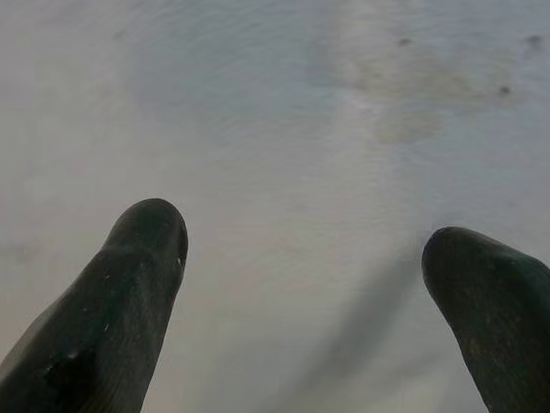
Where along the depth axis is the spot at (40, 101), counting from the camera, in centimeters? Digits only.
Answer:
19.9
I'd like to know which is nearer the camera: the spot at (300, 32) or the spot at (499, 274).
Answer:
spot at (499, 274)
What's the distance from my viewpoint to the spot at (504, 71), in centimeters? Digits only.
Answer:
20.0
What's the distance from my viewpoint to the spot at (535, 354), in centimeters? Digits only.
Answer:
6.2
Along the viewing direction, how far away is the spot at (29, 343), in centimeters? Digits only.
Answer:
5.7
